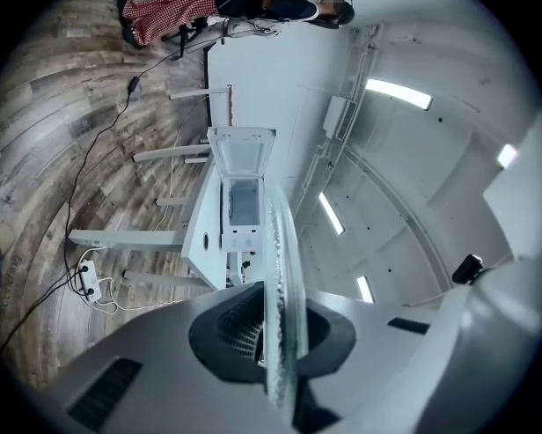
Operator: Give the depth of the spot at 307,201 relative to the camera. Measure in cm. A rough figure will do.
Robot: 442 cm
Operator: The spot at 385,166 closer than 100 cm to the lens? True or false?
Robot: false
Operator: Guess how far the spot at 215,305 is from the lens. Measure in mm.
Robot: 67 mm
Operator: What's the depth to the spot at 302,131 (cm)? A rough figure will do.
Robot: 298 cm
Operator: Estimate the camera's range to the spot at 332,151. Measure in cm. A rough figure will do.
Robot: 296 cm
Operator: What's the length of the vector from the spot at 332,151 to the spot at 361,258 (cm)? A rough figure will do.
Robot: 272 cm
